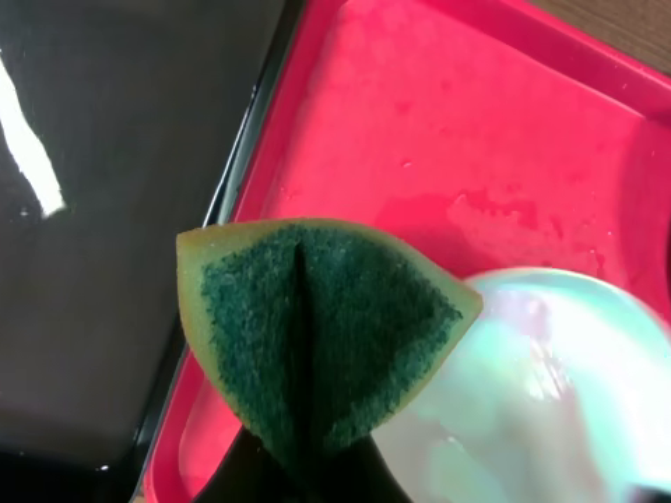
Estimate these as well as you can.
Operator: What is the depth value of the spot at (475, 231), in cm? Roughly is fine. Reply in plain English.
Robot: Looks like 24cm.
Operator: What depth does the camera see the spot at (78, 218) at, in cm? Roughly is fine. Reply in plain English.
Robot: 19cm.
Operator: Depth of the spot at (456, 152) from the viewer, in cm? Roughly is fine. Reply in plain English.
Robot: Depth: 24cm.
